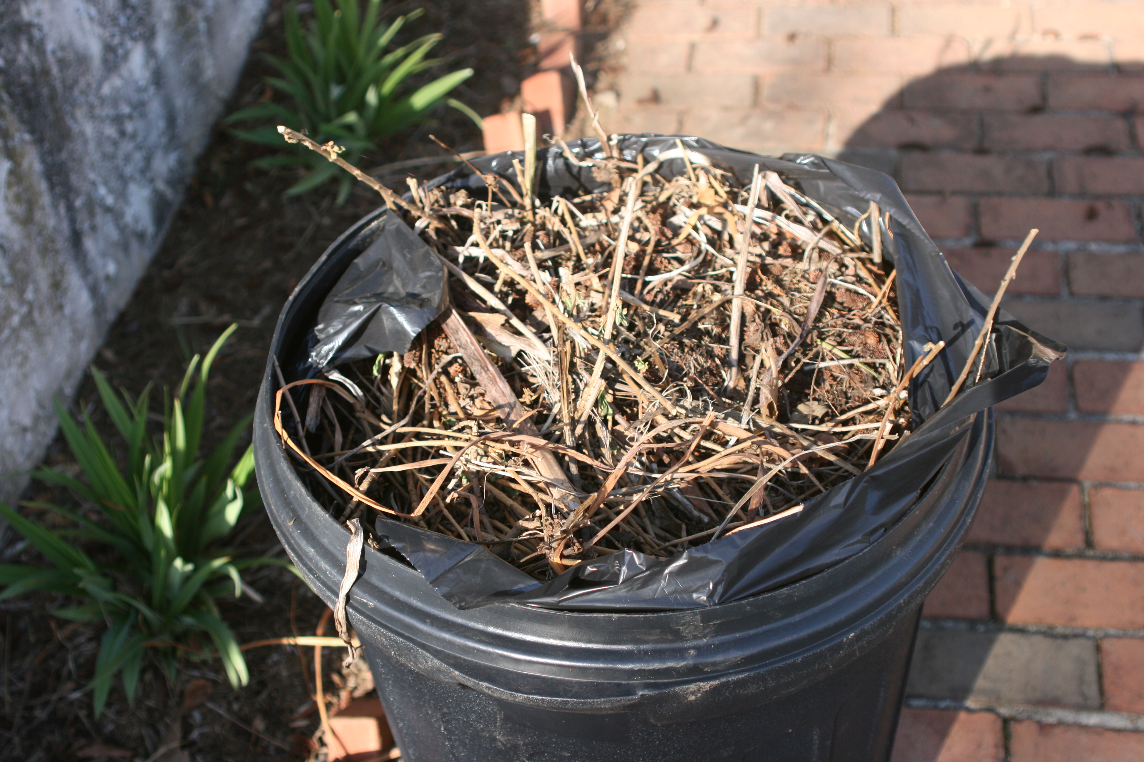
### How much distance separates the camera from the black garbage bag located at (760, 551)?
0.712 metres

